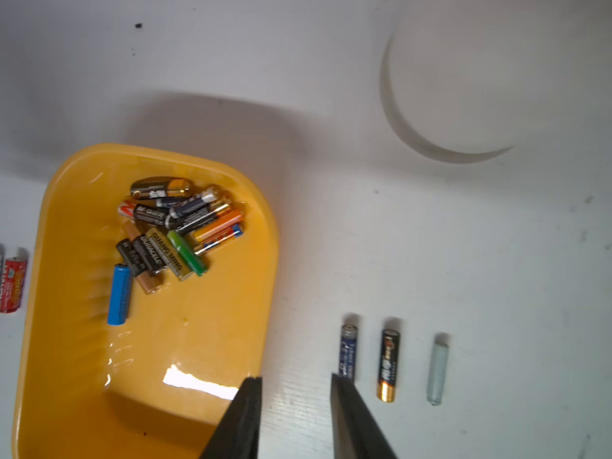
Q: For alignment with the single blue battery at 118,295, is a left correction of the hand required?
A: Yes
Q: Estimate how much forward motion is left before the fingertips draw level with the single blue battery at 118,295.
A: Estimated 12 cm.
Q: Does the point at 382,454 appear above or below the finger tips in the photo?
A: The point at 382,454 appears below the finger tips in the photo.
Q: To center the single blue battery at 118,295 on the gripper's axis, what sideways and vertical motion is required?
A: Move the gripper 15 cm to the left and 6 cm down.
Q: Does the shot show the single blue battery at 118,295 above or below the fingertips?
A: In the shot, the single blue battery at 118,295 is above the fingertips.
